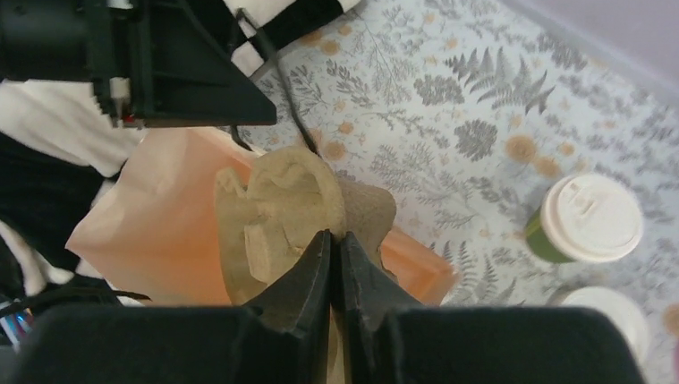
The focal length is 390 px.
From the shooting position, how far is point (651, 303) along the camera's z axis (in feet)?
1.45

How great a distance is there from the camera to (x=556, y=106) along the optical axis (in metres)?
0.53

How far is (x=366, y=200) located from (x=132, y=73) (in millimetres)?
135

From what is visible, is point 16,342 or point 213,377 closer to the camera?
point 213,377

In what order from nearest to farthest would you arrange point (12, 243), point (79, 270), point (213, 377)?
point (213, 377)
point (12, 243)
point (79, 270)

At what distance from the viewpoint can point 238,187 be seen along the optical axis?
19.2cm

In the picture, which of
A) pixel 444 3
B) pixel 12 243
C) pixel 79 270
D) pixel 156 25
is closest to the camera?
pixel 156 25

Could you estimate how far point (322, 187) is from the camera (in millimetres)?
143

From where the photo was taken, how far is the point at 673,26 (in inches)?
18.30

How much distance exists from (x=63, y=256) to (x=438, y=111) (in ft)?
1.69

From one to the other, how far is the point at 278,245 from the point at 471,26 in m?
0.54

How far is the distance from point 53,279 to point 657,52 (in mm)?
809

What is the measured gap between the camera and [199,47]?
222 mm

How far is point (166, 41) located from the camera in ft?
0.70

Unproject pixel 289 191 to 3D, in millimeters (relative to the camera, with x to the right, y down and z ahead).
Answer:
(-22, 0, 172)

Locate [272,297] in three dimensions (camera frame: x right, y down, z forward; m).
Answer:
(-0.015, 0.023, 0.084)

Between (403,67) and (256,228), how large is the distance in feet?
1.50

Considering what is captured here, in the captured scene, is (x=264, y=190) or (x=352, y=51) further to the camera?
(x=352, y=51)

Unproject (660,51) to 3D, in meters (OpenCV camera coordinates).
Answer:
(0.416, -0.182, 0.496)

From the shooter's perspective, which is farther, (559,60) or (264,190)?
(559,60)

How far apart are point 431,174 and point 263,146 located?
9.51 inches

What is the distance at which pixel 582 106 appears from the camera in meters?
0.53

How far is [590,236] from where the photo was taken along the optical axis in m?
0.36
